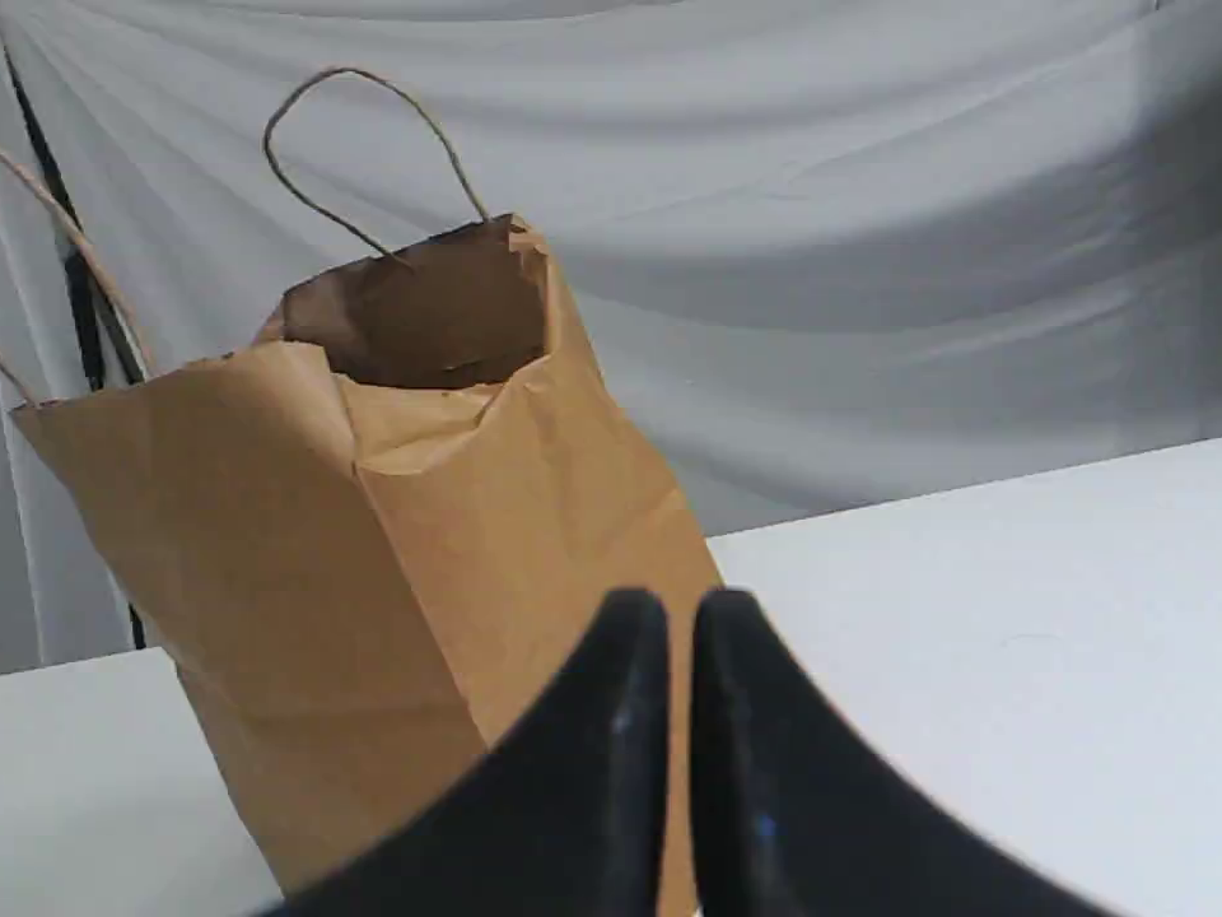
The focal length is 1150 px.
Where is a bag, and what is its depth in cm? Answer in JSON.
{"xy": [374, 494], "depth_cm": 37.2}
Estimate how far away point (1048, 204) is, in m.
1.22
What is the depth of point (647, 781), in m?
0.09
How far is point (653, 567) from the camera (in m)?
0.47
